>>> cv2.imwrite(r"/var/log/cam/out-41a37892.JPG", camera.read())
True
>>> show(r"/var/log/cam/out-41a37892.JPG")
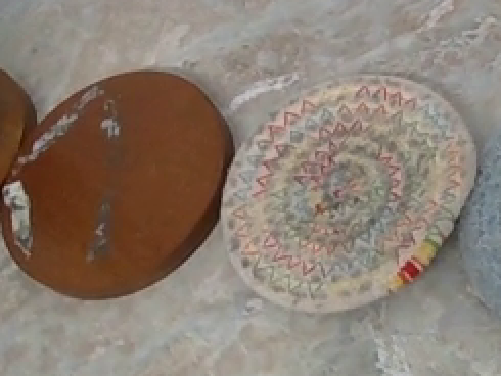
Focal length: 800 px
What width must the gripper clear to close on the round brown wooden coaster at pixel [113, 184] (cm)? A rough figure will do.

For the round brown wooden coaster at pixel [113, 184], the width is 11 centimeters.

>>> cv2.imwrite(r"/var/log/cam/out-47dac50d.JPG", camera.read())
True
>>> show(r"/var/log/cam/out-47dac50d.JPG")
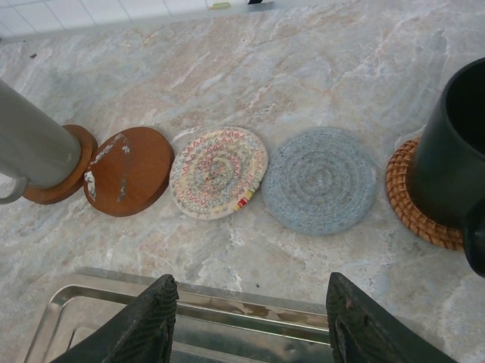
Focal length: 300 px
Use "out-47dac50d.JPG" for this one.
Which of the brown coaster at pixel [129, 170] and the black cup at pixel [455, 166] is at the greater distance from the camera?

Depth comparison of the brown coaster at pixel [129, 170] and the black cup at pixel [455, 166]: the farther is the brown coaster.

